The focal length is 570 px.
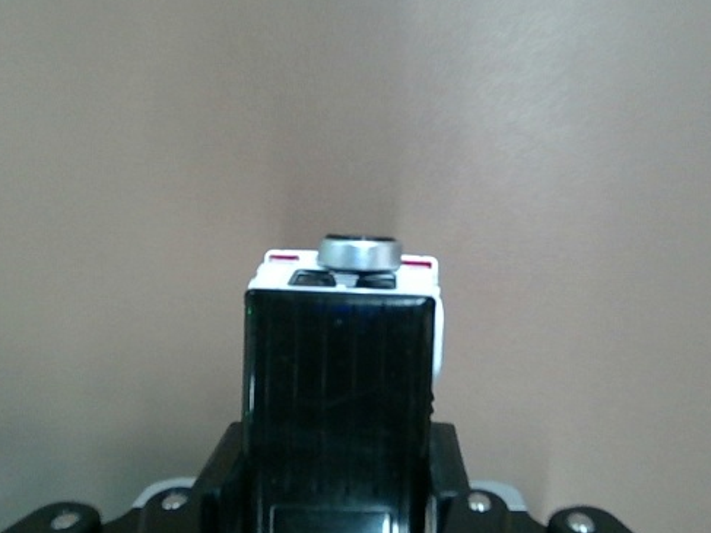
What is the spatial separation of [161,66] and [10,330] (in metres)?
0.14

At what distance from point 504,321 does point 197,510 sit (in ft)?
0.53

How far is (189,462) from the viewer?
258mm

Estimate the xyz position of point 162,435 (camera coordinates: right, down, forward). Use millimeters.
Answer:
(-86, 76, 259)

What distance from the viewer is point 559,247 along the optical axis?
241 millimetres

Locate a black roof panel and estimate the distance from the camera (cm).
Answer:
(339, 386), 12.1 cm

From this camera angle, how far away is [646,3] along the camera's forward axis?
9.20 inches

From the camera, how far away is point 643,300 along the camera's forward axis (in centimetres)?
23.8

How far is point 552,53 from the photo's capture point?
23.8 cm

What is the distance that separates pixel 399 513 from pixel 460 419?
131 millimetres

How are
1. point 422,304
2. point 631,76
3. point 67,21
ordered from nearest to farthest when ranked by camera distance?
point 422,304
point 631,76
point 67,21

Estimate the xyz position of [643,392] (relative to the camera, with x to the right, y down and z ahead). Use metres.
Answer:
(0.125, 0.054, 0.240)

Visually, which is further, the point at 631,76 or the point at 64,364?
the point at 64,364

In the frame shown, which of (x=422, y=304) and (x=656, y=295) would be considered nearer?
(x=422, y=304)

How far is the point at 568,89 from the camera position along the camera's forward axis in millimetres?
238

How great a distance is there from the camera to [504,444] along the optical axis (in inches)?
9.68

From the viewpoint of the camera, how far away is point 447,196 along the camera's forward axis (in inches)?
9.61

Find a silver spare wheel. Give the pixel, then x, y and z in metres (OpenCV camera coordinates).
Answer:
(361, 251), at (0.001, -0.003, 0.130)

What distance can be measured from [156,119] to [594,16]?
0.649 ft
